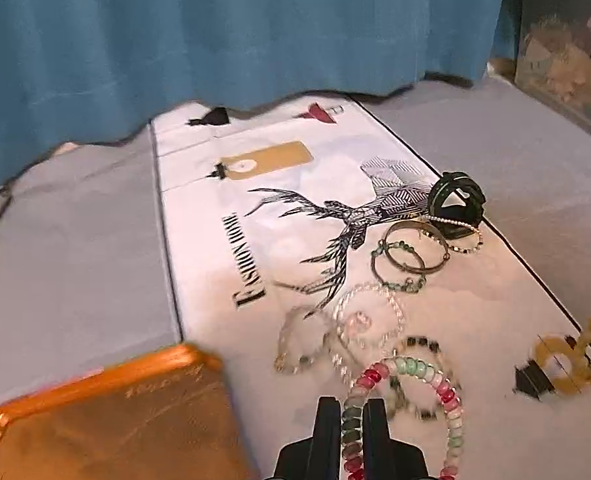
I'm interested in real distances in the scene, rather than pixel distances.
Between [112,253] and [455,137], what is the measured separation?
1.549 feet

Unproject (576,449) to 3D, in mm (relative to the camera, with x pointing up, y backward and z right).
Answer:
(-148, -211, 204)

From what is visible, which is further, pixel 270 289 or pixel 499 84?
pixel 499 84

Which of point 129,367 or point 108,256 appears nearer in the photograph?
point 129,367

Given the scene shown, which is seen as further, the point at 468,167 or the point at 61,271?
the point at 468,167

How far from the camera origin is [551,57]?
575 millimetres

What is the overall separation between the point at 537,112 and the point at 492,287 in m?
0.455

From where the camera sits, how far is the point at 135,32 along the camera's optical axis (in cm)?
50.1

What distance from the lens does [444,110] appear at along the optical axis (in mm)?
600

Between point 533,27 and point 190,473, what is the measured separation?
0.840m

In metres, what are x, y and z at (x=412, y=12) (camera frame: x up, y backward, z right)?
(0.347, -0.516, 0.158)

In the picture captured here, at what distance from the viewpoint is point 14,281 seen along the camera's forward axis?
40.5cm

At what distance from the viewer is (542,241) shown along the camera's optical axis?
1.209 ft

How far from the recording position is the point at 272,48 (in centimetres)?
53.2

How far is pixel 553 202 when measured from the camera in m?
0.416

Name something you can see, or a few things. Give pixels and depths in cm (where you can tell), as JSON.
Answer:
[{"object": "printed table runner", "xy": [257, 228], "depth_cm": 41.4}, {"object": "black watch", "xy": [457, 202]}, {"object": "orange tray", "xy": [107, 463], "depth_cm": 24.6}]

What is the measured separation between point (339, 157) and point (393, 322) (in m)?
0.256

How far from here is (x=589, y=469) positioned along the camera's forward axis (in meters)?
0.197
